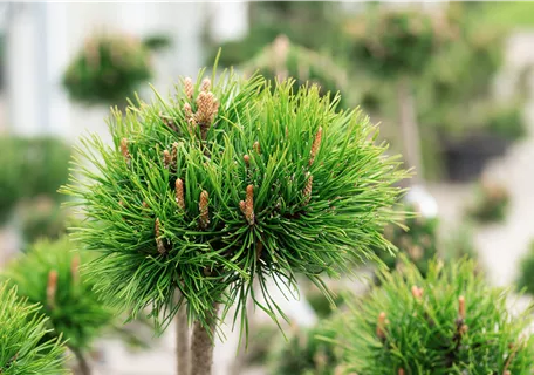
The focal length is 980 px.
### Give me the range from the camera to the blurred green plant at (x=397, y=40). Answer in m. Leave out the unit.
3.11

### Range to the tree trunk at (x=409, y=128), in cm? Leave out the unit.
346

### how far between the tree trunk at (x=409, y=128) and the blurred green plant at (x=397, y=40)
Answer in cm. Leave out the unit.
45

